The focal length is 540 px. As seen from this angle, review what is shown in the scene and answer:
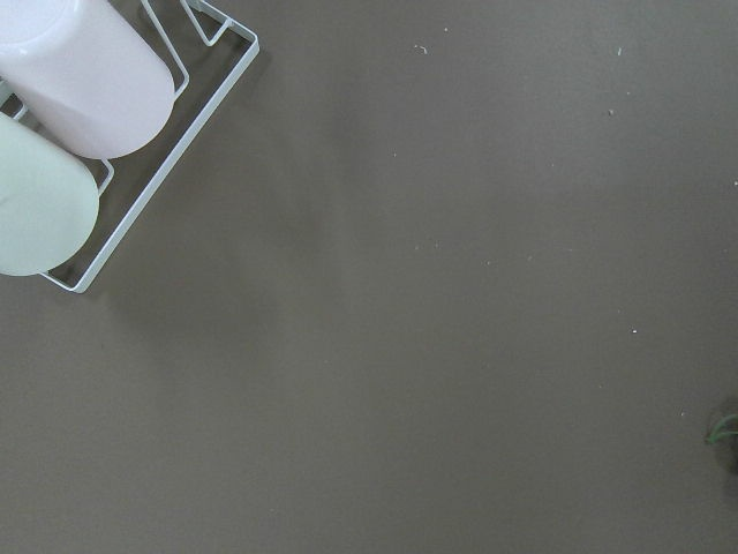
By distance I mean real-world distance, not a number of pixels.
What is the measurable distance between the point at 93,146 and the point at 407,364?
0.786 feet

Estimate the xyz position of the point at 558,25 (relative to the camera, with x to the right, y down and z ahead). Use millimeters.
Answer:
(155, -208, 438)

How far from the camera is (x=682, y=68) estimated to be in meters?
0.443

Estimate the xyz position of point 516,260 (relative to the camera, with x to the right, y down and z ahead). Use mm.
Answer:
(110, -15, 403)

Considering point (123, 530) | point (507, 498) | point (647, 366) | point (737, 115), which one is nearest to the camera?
point (123, 530)

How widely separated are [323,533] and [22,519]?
194 mm

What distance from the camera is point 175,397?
1.196ft

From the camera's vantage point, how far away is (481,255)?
401mm

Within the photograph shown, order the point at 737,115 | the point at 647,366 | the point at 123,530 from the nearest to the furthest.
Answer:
the point at 123,530 < the point at 647,366 < the point at 737,115

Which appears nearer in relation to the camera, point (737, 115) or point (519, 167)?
point (519, 167)

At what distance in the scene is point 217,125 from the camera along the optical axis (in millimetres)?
397

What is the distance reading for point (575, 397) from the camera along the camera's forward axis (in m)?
0.392

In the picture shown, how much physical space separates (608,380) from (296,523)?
0.803 ft

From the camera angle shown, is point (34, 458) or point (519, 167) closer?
point (34, 458)

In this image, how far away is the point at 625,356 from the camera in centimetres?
40.0

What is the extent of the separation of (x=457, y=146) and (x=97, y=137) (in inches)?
9.81

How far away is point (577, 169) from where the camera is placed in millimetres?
420

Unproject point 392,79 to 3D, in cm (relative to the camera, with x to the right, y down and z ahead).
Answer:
(1.8, -15.6, 41.6)

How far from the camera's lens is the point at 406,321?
1.273ft

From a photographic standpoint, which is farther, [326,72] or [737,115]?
[737,115]

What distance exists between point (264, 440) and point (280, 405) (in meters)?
0.025

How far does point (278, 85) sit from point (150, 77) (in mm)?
132

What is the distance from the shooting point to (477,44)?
428mm
